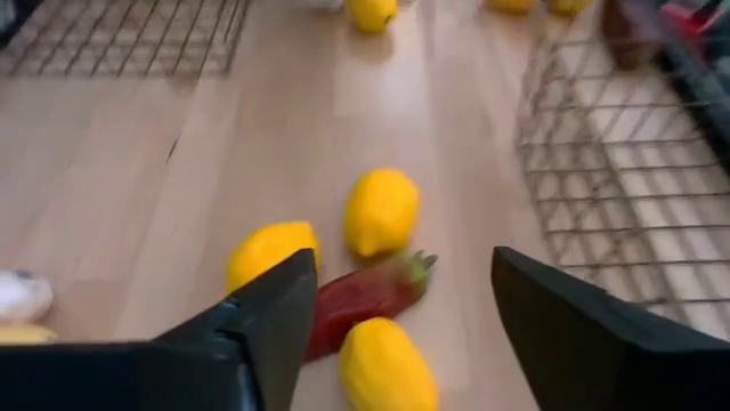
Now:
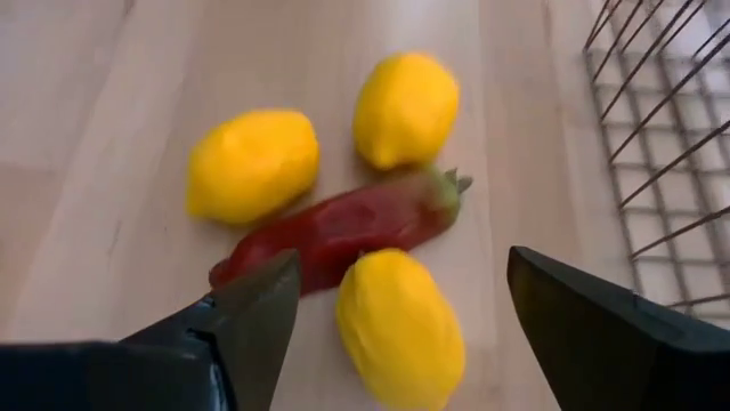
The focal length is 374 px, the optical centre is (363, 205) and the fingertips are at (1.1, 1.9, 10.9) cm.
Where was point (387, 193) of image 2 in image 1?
[371, 275]
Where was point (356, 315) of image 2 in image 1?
[353, 370]
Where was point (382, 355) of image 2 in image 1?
[375, 398]
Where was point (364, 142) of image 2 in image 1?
[351, 239]
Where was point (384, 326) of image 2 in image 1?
[375, 375]
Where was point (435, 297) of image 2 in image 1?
[413, 352]
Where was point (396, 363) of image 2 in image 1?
[385, 403]
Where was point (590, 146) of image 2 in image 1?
[529, 220]
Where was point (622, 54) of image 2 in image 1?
[546, 146]
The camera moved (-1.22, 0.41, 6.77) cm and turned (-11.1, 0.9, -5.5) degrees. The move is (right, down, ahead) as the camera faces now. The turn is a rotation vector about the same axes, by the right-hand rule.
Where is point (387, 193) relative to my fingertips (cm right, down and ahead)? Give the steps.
Same point in image 1: (371, 275)
Lens distortion: small
Corrected for the turn = (371, 275) rotated by (11.1, -0.9, 5.5) degrees = (362, 202)
Disparity in x = 362 − 387 = -25 px
Pixels from centre = 362 − 363 = -1 px
Depth = (focal length × move right − pixels from centre × move ahead) / disparity = (374 × (-1.22) − (-1) × 6.77) / (-25) = (-456.28 − (-6.77)) / (-25) = -449.51 / (-25) = 18.0 cm
Right of the camera = (x − centre x) × depth / focal length = (387 − 363) × 18.0 / 374 = 1.2 cm
Down from the camera = (y − centre y) × depth / focal length = (193 − 205) × 18.0 / 374 = -0.6 cm
Offset = (right, down, depth) − fingertips = (1.2, -0.6, 18.0) − (1.1, 1.9, 10.9) = (0.1, -2.5, 7.1) cm
Is that point where the fingertips would close? no
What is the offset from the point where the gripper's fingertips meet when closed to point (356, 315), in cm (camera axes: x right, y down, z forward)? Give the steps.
Same point in image 1: (353, 370)
Lens distortion: small
Corrected for the turn = (353, 370) rotated by (11.1, -0.9, 5.5) degrees = (336, 288)
Disparity in y = 288 − 315 = -27 px
Pixels from centre = 288 − 205 = 83 px
Depth = (focal length × move down − pixels from centre × move ahead) / disparity = (374 × 0.41 − 83 × 6.77) / (-27) = (153.34 − 561.91) / (-27) = -408.57 / (-27) = 15.1 cm
Right of the camera = (x − centre x) × depth / focal length = (356 − 363) × 15.1 / 374 = -0.3 cm
Down from the camera = (y − centre y) × depth / focal length = (315 − 205) × 15.1 / 374 = 4.4 cm
Offset = (right, down, depth) − fingertips = (-0.3, 4.4, 15.1) − (1.1, 1.9, 10.9) = (-1.4, 2.5, 4.2) cm
Is that point where the fingertips would close? no
